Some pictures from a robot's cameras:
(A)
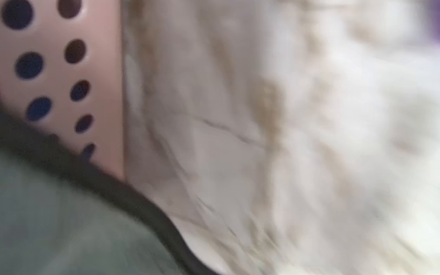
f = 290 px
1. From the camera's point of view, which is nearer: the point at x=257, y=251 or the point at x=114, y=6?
The point at x=114, y=6
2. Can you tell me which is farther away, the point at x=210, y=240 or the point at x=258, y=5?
The point at x=210, y=240
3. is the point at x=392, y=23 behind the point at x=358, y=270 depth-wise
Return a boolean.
False
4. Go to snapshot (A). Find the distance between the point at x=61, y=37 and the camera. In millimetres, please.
91 mm
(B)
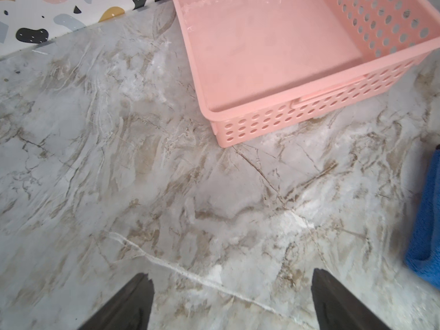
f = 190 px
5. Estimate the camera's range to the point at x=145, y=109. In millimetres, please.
287 mm
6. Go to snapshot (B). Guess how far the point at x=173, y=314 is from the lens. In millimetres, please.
198 mm
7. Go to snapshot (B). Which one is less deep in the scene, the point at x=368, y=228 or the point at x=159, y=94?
The point at x=368, y=228
